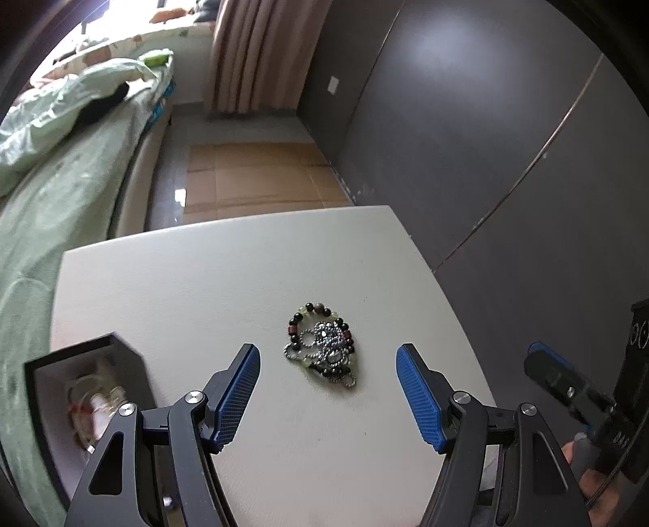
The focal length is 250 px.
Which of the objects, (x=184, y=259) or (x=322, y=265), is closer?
(x=184, y=259)

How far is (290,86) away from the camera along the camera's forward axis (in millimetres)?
1138

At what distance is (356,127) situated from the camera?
34.91 inches

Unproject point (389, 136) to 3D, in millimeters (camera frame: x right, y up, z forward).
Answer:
(217, 503, 739)

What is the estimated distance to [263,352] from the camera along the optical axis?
192 millimetres

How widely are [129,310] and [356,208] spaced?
0.283 meters

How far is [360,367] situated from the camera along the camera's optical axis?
207 millimetres

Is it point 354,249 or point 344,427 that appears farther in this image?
point 354,249

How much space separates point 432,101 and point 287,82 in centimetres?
101.2

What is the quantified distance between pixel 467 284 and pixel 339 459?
1.899 ft

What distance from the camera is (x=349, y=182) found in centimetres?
101.5

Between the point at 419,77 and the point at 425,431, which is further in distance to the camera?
the point at 419,77

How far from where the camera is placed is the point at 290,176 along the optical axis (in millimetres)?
1005

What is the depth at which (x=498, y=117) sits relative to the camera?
0.386 m

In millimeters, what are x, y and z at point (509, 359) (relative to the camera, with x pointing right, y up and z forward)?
(457, -194, 482)

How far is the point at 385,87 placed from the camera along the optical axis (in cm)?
67.6

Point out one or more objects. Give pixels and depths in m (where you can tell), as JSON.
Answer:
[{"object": "black box", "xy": [87, 401]}, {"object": "white table", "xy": [227, 276], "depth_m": 0.216}, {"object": "grey wall", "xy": [467, 122], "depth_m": 0.468}]

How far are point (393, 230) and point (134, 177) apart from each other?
0.641m
